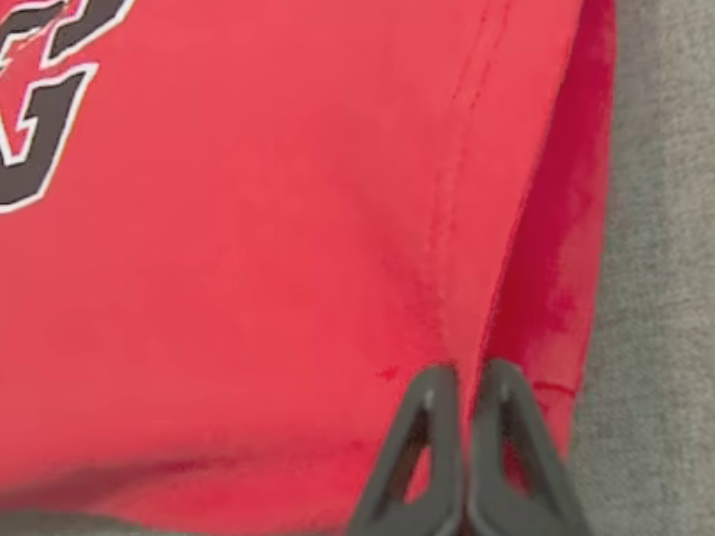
From the viewpoint of this photo, the surface at (297, 420) is 14.7 cm away.
From the viewpoint of this photo, the surface at (94, 210) is 20.3 cm away.
From the viewpoint of this photo, the surface at (714, 14) is 15.1 cm away.
From the viewpoint of this photo, the surface at (283, 327) is 15.8 cm away.
From the viewpoint of this photo, the surface at (105, 270) is 19.0 cm away.
